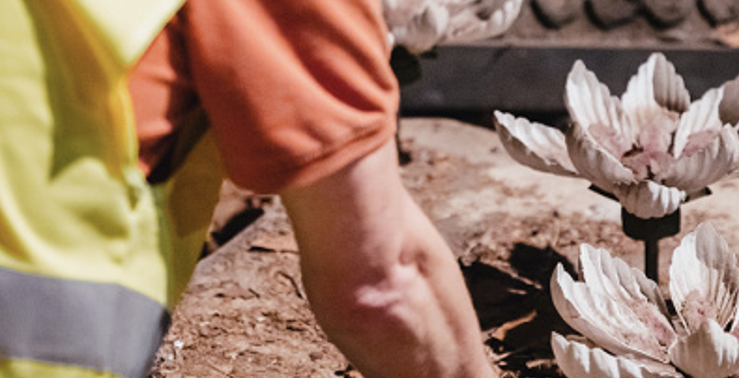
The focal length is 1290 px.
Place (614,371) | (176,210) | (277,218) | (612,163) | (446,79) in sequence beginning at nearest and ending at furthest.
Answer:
(176,210)
(614,371)
(612,163)
(277,218)
(446,79)

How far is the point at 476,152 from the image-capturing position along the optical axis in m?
2.73

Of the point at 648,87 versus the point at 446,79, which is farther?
the point at 446,79

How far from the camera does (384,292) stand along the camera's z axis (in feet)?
3.82

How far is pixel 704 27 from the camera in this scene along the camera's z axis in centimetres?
315

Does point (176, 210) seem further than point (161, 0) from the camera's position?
Yes

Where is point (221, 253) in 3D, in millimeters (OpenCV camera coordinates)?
(-258, 113, 2248)

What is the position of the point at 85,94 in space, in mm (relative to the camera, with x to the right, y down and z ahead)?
(-218, -72, 985)

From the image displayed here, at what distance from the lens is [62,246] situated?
39.3 inches

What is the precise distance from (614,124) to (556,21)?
1.35 m

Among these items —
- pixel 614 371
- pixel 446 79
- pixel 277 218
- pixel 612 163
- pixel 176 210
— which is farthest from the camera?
pixel 446 79

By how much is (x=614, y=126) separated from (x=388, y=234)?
0.81 meters

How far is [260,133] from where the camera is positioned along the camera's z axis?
39.9 inches

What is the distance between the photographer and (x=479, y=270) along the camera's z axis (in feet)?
7.15

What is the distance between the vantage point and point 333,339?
121 centimetres

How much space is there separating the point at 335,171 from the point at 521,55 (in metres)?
2.12

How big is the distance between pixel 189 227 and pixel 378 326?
0.20 m

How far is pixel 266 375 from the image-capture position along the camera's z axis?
1.87 meters

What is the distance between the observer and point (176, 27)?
3.32 feet

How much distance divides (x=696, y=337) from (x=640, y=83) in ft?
2.15

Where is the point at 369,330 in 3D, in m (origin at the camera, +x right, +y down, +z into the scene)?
(0.00, 0.13, 1.19)

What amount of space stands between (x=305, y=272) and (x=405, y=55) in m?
1.20

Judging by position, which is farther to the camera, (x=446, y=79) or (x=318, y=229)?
(x=446, y=79)
